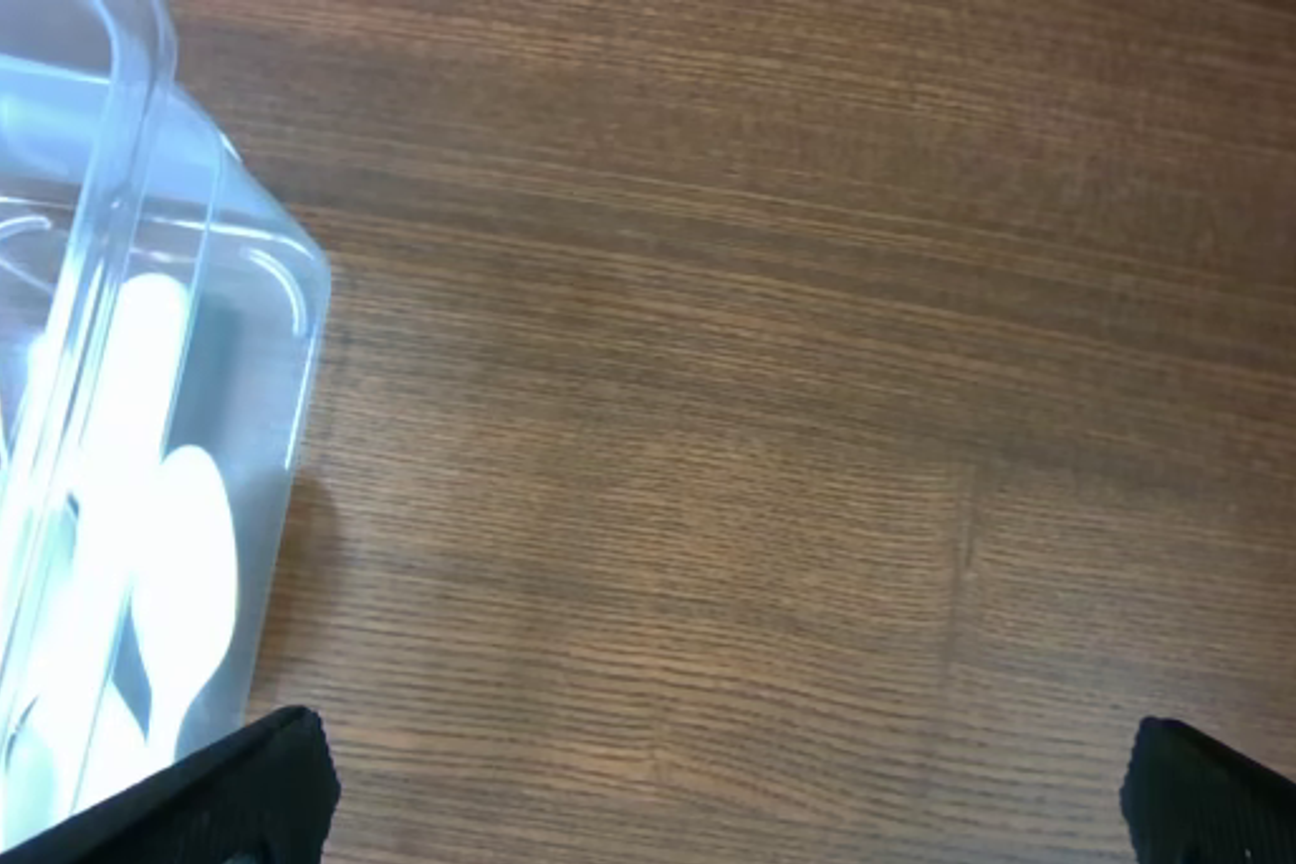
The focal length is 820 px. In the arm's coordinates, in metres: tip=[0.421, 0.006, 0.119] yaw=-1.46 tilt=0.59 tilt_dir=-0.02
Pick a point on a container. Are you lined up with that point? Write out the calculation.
Container: pixel (97, 304)
Going straight down, the gripper lands at: (689, 656)
Gap right in the image ≈ -0.099 m
Gap up in the image ≈ 0.064 m
Image right, in the arm's axes = (cos(yaw), sin(yaw)) = (cos(-1.46), sin(-1.46)) = (0.111, -0.994)
Image up, in the arm's axes = (-sin(yaw), cos(yaw)) = (0.994, 0.111)
Move = gap right × image right + gap up × image up = -0.099 × (0.111, -0.994) + 0.064 × (0.994, 0.111) = (0.053, 0.106) m
Goal = tip + move = (0.421, 0.006) + (0.053, 0.106) = (0.474, 0.112) m
Length of the move = √(0.053² + 0.106²) = 0.119 m
Lined up (within 0.02 m)? 0.119 ≥ 0.02, so no
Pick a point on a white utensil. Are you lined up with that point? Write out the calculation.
White utensil: pixel (188, 554)
Going straight down, the gripper lands at: (689, 656)
Gap right in the image ≈ -0.123 m
Gap up in the image ≈ 0.026 m
Image right, in the arm's axes = (cos(yaw), sin(yaw)) = (cos(-1.46), sin(-1.46)) = (0.111, -0.994)
Image up, in the arm's axes = (-sin(yaw), cos(yaw)) = (0.994, 0.111)
Move = gap right × image right + gap up × image up = -0.123 × (0.111, -0.994) + 0.026 × (0.994, 0.111) = (0.012, 0.125) m
Goal = tip + move = (0.421, 0.006) + (0.012, 0.125) = (0.433, 0.131) m
Length of the move = √(0.012² + 0.125²) = 0.126 m
Lined up (within 0.02 m)? 0.126 ≥ 0.02, so no
